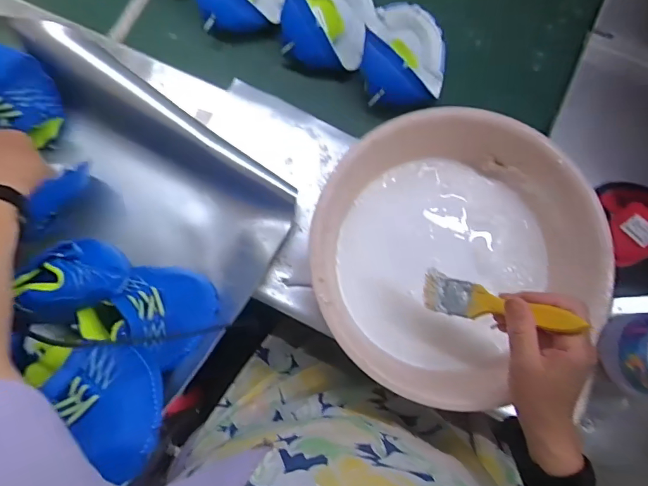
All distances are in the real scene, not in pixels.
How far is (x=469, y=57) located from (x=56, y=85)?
58.2 cm

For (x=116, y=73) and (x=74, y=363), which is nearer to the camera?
(x=74, y=363)

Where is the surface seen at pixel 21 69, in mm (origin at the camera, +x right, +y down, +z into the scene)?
(-358, -205, 536)

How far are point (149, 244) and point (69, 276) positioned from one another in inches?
5.80

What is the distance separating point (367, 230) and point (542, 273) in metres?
0.21

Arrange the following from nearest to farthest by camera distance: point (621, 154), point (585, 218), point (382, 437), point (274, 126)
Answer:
point (382, 437)
point (585, 218)
point (621, 154)
point (274, 126)

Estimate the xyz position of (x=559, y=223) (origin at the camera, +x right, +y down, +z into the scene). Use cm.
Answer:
(26.1, -2.2, 50.3)

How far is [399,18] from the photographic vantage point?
0.65 meters

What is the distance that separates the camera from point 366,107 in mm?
628

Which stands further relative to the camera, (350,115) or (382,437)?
(350,115)

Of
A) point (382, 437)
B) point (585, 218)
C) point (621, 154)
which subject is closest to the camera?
point (382, 437)

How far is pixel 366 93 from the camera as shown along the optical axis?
62.5cm

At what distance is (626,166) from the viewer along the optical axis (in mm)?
541

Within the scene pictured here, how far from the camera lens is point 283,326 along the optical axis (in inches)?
25.13

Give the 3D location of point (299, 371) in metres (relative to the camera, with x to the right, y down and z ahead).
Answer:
(-0.032, 0.171, 0.603)

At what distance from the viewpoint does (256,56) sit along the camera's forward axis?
0.68m

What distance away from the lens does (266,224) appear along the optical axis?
0.56m

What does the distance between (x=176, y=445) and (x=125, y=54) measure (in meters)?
0.55

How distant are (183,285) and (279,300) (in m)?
0.12

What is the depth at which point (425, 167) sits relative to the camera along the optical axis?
55.2 cm

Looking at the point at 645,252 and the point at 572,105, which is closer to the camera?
the point at 645,252

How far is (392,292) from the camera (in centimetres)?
54.2

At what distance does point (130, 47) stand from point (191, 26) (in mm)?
94
